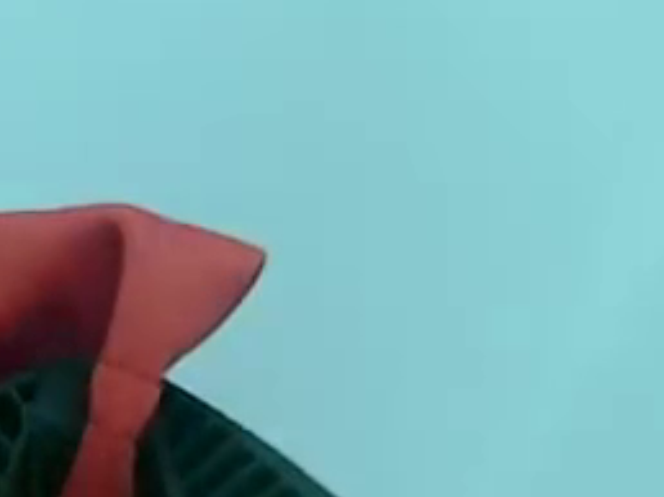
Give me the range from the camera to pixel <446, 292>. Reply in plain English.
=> 22.2 inches or so.
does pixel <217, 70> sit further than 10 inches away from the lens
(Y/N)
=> Y
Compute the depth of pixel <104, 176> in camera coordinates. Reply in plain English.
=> Close to 21.2 inches.
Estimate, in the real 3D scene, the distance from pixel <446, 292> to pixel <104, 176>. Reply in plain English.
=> 6.8 inches
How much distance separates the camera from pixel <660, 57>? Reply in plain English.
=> Looks like 22.8 inches.
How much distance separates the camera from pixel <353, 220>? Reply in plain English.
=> Approximately 21.9 inches.
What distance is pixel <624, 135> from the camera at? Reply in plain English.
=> That's 22.8 inches.
